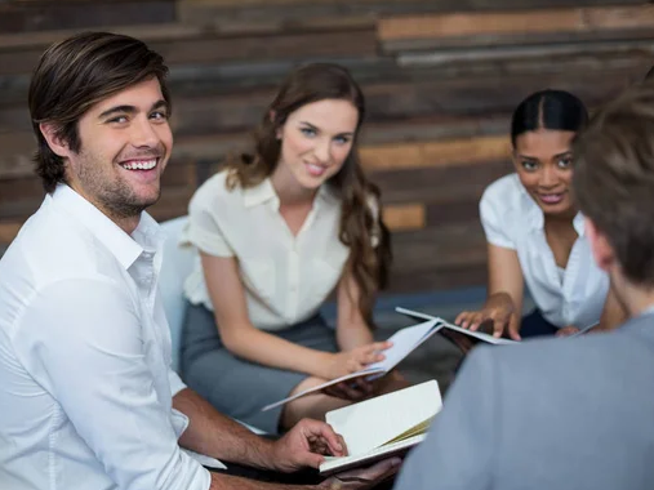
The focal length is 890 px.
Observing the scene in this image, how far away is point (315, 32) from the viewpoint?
391 cm

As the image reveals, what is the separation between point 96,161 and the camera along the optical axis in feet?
5.54

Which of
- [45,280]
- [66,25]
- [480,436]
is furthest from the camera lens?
[66,25]

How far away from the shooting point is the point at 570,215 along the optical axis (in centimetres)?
244

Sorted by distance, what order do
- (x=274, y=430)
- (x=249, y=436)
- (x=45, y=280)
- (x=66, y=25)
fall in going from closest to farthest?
(x=45, y=280) → (x=249, y=436) → (x=274, y=430) → (x=66, y=25)

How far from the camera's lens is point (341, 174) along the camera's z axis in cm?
261

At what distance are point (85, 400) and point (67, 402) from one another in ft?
0.12

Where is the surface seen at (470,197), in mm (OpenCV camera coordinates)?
(677, -223, 4192)

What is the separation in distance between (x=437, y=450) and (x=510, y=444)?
0.26 ft

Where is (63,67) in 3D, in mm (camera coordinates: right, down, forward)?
(-481, -324, 1630)

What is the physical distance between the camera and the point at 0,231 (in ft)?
12.6

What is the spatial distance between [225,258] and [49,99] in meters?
0.88

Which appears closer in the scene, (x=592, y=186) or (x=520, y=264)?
(x=592, y=186)

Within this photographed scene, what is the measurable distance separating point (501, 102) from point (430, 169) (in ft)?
1.46

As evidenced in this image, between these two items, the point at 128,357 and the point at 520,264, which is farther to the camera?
the point at 520,264

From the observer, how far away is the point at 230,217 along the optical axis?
8.22 ft

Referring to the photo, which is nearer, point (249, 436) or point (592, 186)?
point (592, 186)

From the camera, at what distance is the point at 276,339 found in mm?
2468

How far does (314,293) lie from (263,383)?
34 cm

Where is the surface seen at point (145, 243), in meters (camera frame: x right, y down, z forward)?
(-0.38, 0.00, 1.84)

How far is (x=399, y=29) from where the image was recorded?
155 inches

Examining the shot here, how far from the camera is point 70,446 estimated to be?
154 centimetres

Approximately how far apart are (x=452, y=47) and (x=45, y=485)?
2.97 meters
